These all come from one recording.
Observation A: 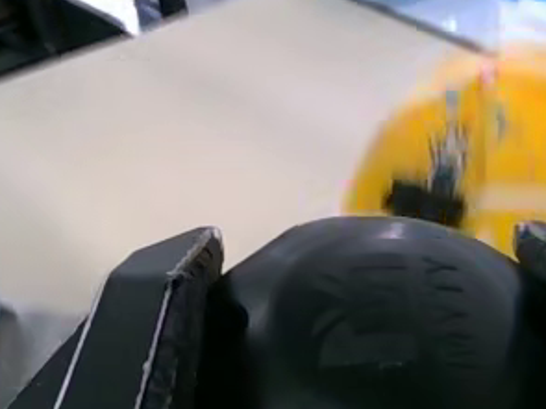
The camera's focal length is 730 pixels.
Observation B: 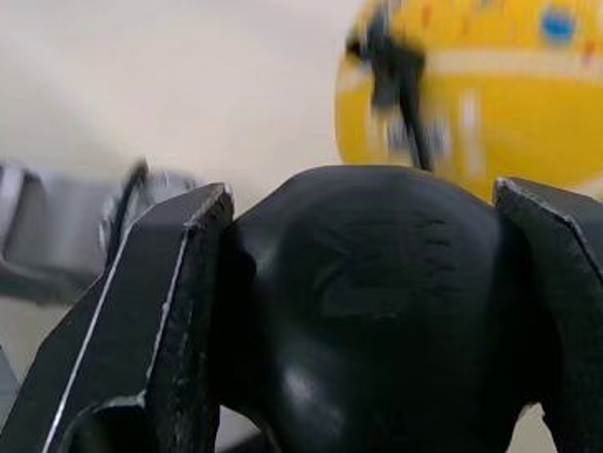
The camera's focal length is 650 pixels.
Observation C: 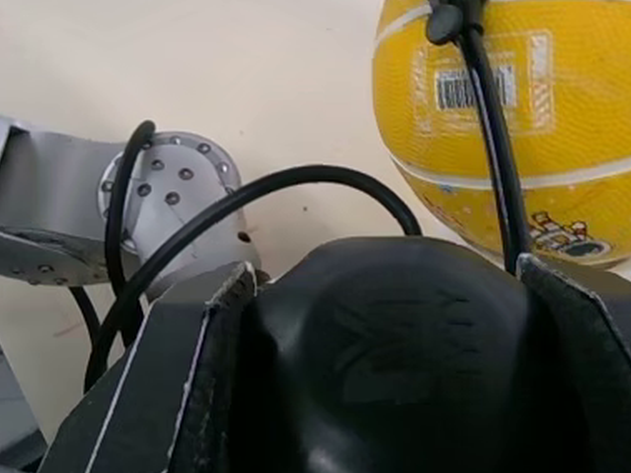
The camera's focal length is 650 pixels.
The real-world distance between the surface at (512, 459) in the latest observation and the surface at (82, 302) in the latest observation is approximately 28.8 centimetres.
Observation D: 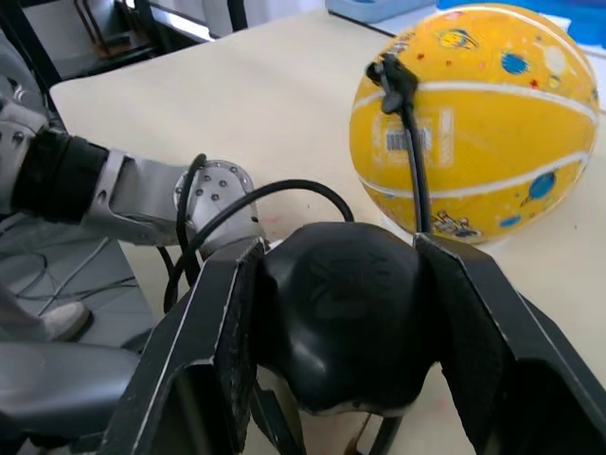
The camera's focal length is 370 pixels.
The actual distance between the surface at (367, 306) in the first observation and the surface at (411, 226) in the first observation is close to 1.6 centimetres.
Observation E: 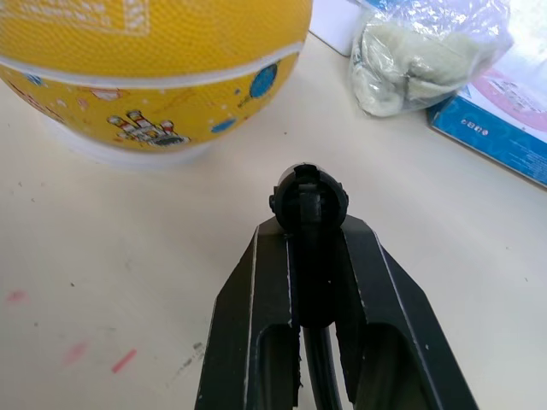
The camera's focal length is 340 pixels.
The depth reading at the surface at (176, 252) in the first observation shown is 8.6 centimetres.
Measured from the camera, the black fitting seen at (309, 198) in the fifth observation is 8.1 centimetres away.
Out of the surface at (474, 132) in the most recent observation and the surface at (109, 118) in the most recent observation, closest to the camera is the surface at (109, 118) in the most recent observation.
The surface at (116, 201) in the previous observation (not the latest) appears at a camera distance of 25.0 centimetres.
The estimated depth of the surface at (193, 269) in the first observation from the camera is 8.4 centimetres.
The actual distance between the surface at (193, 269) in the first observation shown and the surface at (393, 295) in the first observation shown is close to 2.3 centimetres.
